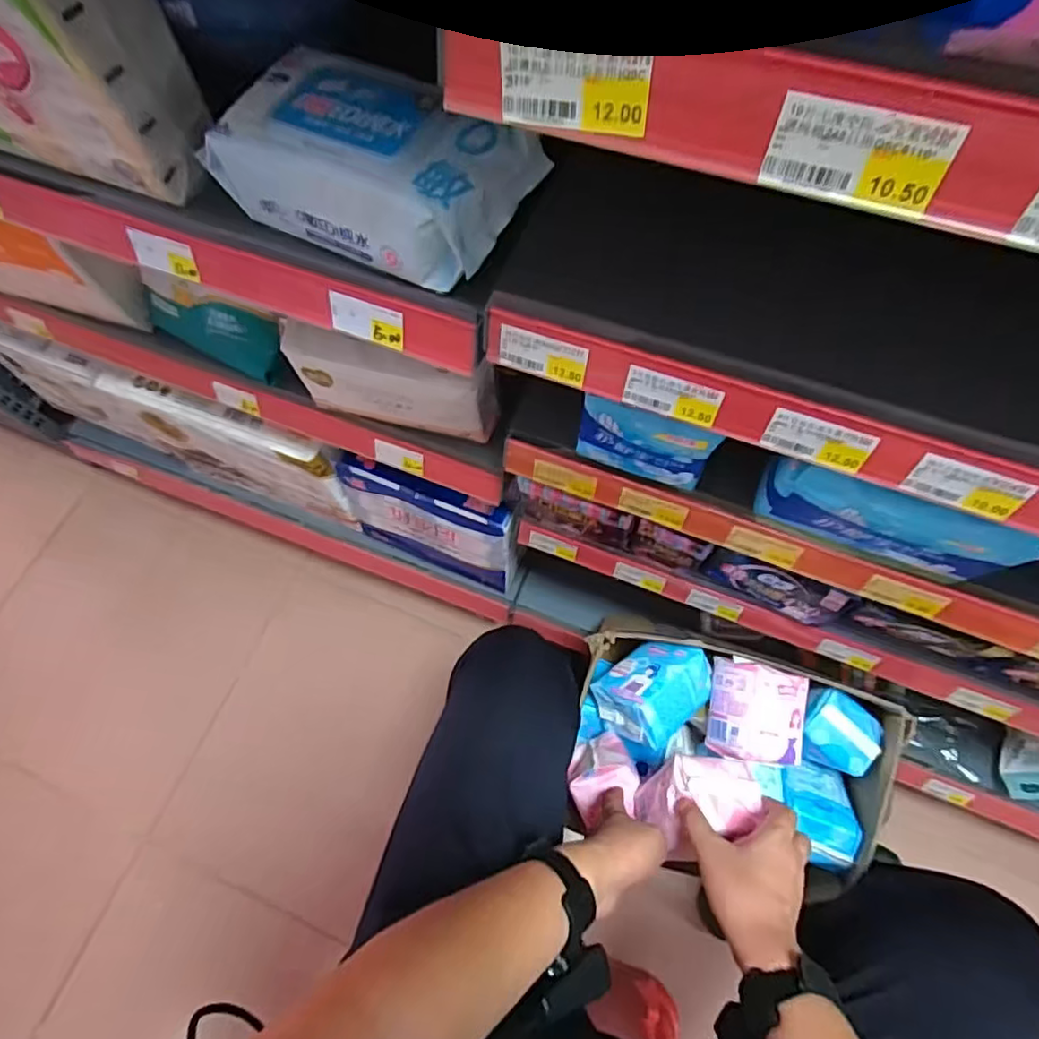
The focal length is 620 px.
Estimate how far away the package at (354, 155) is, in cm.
41.2
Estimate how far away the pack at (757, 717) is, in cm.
71.5
